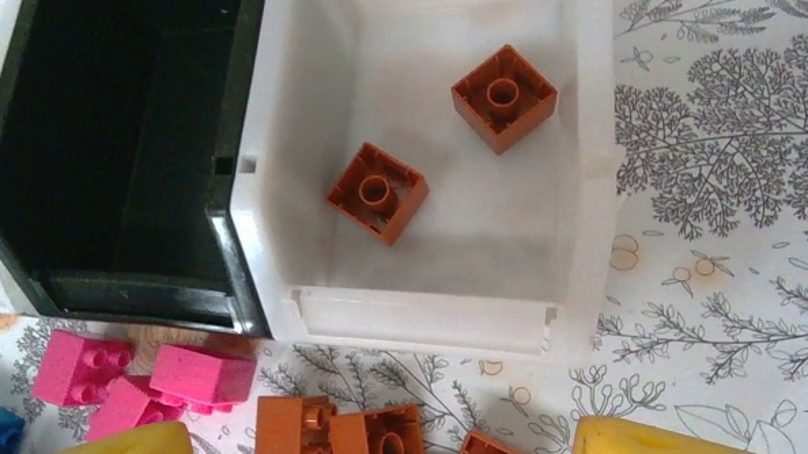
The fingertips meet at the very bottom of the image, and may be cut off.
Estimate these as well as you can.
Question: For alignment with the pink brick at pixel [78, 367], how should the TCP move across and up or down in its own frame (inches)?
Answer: 5.3 inches to the left, then 3.1 inches down.

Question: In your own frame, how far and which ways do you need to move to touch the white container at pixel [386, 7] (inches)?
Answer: 0.2 inches to the right, then 2.6 inches up, then 8.9 inches forward.

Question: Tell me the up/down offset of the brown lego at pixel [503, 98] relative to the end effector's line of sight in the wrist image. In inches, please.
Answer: 1.3 inches up.

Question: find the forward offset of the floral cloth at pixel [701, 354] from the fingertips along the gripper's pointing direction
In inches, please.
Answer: Approx. 3.8 inches.

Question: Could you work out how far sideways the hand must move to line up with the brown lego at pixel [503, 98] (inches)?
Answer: 2.2 inches to the right.

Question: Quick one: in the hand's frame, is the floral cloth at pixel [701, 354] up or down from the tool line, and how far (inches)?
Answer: 2.1 inches down.

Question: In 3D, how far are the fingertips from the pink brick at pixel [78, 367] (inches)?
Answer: Approx. 7.9 inches.

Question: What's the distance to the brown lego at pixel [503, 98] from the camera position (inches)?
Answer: Approx. 9.0 inches.

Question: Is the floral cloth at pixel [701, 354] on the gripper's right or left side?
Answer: Right.

